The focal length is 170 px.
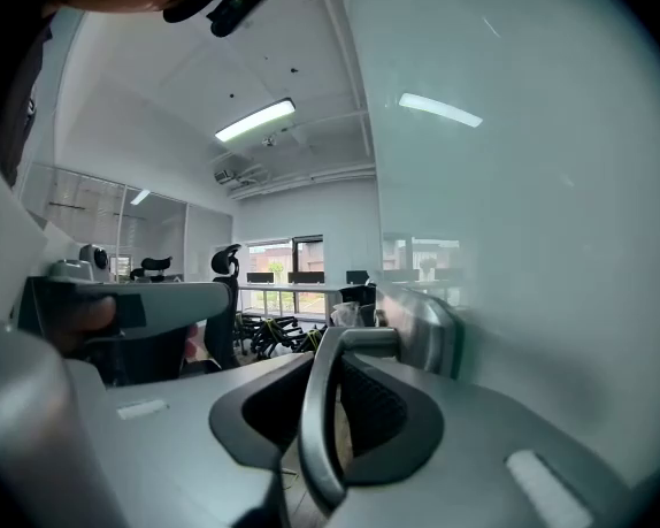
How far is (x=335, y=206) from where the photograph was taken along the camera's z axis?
3372mm

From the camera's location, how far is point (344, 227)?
332.8 cm

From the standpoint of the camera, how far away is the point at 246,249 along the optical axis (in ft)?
13.705

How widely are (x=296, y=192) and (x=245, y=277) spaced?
238.7cm

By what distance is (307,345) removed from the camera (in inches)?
64.89

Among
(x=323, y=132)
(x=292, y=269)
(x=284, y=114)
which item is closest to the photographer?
(x=284, y=114)

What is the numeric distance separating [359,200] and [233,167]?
9.813ft

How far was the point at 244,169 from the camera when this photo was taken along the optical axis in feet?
11.620

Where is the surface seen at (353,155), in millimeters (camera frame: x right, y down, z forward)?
(446, -2107, 3076)

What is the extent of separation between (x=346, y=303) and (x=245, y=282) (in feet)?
11.309

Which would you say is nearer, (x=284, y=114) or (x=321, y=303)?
(x=284, y=114)

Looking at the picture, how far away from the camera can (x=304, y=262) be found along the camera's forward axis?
3837mm

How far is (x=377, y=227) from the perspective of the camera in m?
3.114

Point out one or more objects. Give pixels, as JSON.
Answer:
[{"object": "door", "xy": [544, 207]}, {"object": "curved handle", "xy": [321, 438]}]

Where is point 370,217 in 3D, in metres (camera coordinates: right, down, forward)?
(0.759, -0.865, 3.154)

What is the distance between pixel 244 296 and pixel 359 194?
3560 mm

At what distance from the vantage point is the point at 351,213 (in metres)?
3.275
